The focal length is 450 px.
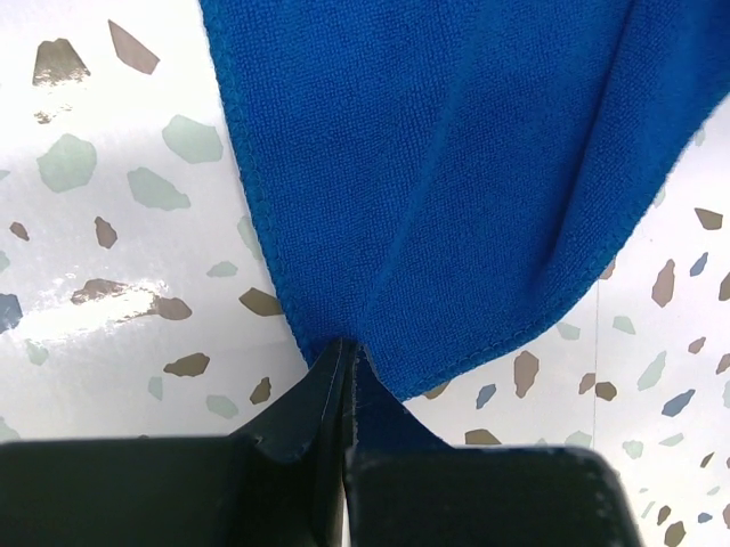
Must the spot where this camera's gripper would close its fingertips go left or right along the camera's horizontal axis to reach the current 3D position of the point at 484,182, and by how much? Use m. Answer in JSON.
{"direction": "right", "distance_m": 0.045}

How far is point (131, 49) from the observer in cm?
11.1

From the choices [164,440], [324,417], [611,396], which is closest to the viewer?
[164,440]

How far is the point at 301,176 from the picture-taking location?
5.11 inches

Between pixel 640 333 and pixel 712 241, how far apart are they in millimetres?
49

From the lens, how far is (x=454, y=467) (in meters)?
0.032

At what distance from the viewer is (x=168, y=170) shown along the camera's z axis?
121mm

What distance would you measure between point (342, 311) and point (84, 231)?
0.077 metres

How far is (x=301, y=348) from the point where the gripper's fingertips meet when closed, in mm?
15

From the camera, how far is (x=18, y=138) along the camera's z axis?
0.361 feet

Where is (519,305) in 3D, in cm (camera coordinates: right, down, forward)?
(5.2, 1.0, 15.8)

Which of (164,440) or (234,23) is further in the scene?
(234,23)

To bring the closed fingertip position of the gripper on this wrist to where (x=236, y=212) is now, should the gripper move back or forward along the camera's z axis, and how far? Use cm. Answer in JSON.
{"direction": "back", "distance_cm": 1.8}

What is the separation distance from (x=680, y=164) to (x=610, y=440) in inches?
4.95

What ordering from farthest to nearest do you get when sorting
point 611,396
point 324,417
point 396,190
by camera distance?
point 611,396
point 396,190
point 324,417

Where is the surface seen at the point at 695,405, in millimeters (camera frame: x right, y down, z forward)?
(159, 63, 217)

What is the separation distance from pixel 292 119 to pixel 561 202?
0.309ft

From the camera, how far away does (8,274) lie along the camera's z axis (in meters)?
0.118

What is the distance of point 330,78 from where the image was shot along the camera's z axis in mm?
124

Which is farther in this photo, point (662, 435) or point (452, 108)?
point (662, 435)

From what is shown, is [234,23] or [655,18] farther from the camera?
[655,18]

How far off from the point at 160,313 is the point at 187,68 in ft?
0.227

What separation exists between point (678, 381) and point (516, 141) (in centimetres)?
15.0

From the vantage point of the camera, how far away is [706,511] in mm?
246

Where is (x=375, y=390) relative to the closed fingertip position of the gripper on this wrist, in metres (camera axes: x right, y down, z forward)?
(0.009, 0.001, -0.049)

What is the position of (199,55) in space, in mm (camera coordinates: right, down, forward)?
(-45, -58, 116)

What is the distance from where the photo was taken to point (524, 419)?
0.612 feet
